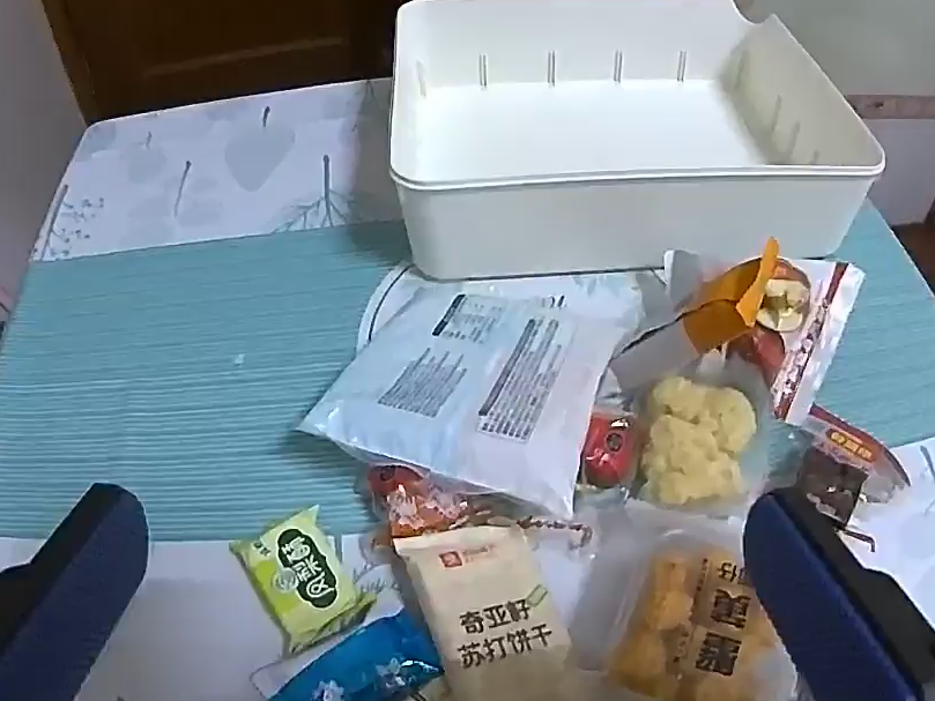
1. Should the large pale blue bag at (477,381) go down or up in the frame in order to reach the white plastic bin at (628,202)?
Up
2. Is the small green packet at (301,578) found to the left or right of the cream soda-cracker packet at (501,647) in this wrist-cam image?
Left
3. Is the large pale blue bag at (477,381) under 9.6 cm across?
No
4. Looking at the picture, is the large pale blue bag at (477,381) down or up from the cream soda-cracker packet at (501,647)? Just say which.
Up
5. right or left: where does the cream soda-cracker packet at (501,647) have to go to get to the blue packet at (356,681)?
Left
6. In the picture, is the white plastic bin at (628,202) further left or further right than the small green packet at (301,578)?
Right
